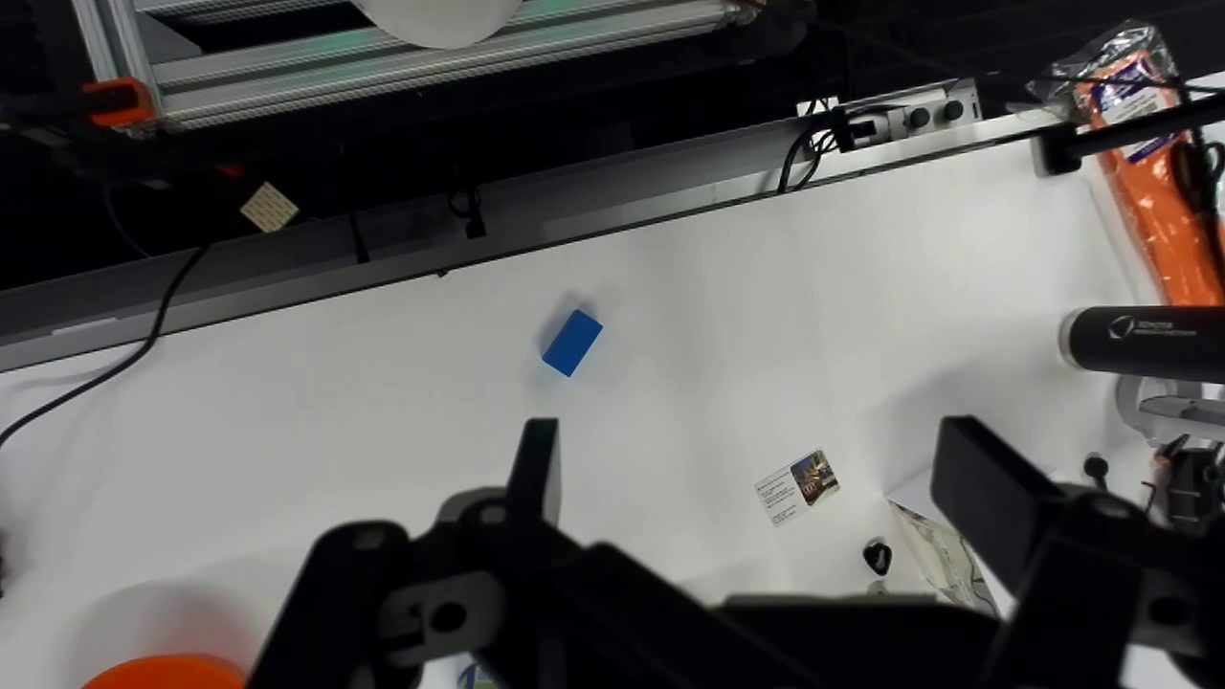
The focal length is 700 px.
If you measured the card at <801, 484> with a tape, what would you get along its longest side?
8.2 centimeters

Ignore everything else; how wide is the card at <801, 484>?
5.4 centimeters

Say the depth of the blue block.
68.3 centimeters

